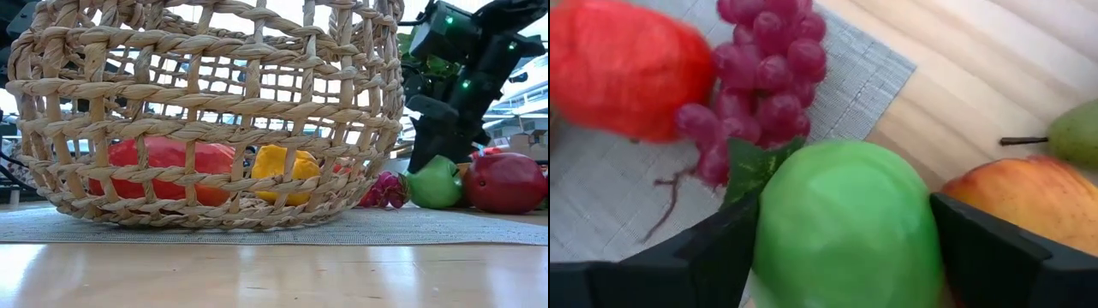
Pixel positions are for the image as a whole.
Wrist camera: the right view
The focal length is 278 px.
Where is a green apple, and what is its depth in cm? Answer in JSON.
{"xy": [845, 226], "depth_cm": 8.2}
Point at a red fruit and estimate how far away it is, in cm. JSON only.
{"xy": [623, 69], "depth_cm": 11.5}
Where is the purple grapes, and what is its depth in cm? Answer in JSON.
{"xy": [759, 81], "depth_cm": 12.8}
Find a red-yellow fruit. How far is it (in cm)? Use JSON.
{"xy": [1025, 201], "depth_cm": 9.8}
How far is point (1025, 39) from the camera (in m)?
0.172
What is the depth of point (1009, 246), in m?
0.066
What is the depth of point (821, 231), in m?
0.082
